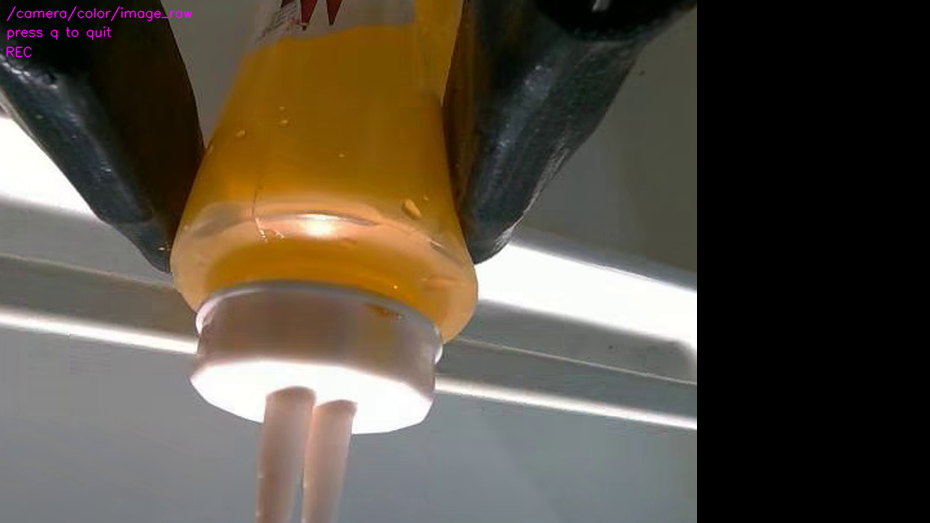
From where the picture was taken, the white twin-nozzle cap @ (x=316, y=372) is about 6.0 cm away.
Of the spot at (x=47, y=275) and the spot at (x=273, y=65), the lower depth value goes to the spot at (x=273, y=65).
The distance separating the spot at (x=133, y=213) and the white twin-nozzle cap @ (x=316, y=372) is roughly 3.3 cm.
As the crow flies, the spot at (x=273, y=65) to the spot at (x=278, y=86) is 0.6 cm.
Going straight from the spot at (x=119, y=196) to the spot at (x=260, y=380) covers 2.9 cm.
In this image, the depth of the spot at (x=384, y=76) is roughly 7.8 cm.
